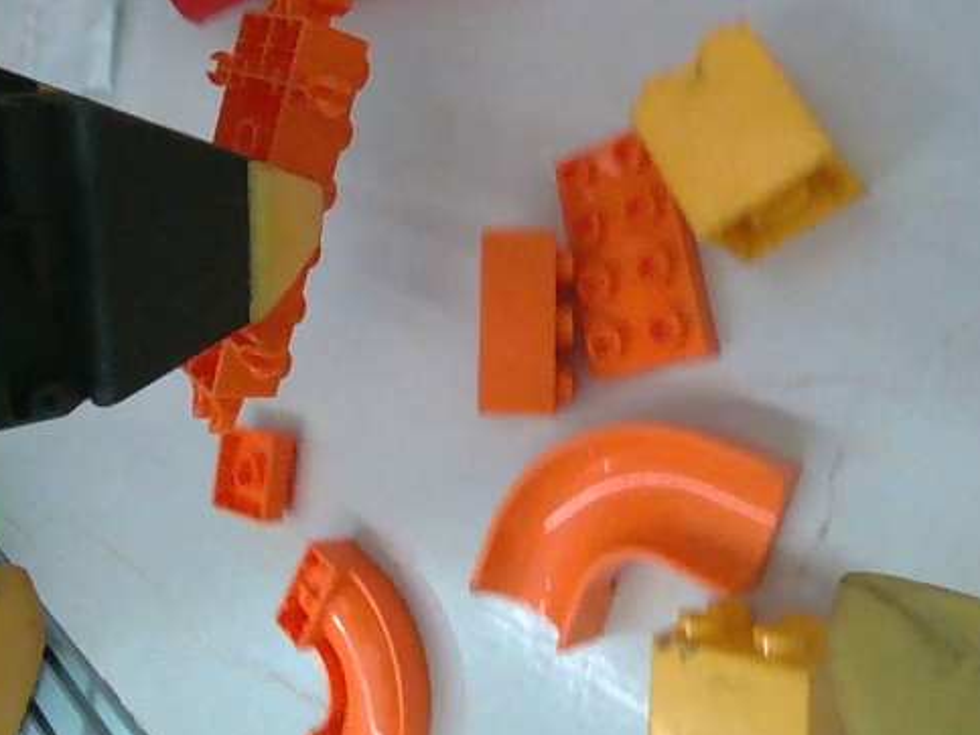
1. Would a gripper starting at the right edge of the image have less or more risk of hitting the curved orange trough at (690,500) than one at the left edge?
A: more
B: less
A
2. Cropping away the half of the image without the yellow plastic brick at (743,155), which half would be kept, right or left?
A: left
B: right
B
